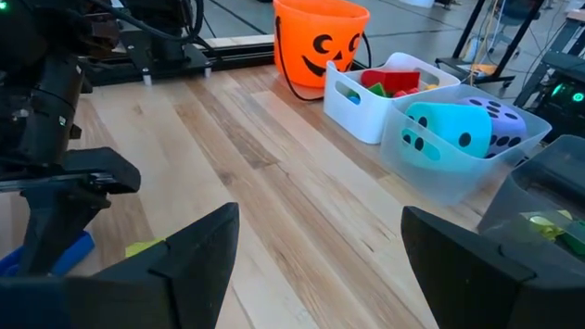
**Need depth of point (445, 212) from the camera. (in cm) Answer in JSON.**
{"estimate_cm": 36.2}

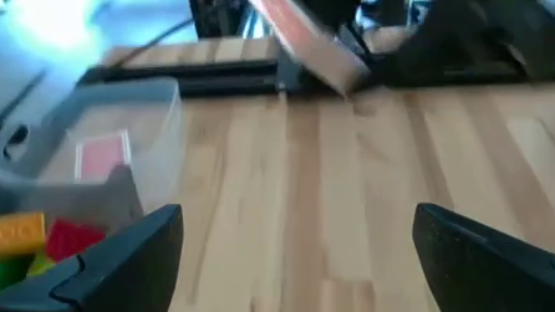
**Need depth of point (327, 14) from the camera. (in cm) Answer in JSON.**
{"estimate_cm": 27.9}

